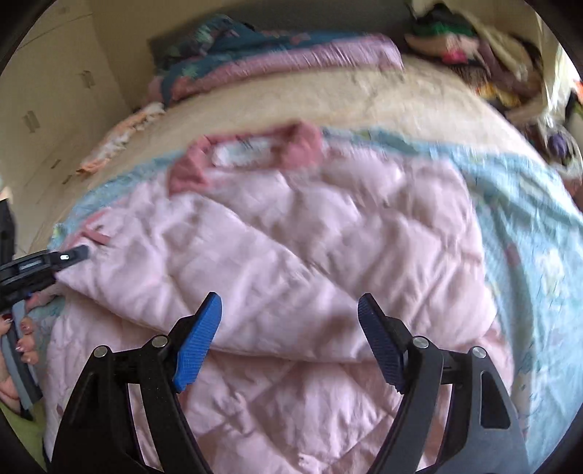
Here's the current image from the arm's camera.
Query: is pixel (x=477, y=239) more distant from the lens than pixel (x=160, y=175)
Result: No.
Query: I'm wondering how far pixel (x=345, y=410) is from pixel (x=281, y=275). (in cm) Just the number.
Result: 10.0
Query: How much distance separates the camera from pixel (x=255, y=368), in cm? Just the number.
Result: 13.1
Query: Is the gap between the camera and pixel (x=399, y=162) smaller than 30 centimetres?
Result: Yes.
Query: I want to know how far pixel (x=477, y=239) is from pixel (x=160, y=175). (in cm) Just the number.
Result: 41.5
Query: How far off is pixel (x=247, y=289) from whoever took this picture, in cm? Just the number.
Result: 13.8
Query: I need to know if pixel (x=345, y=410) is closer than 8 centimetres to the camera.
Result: No.
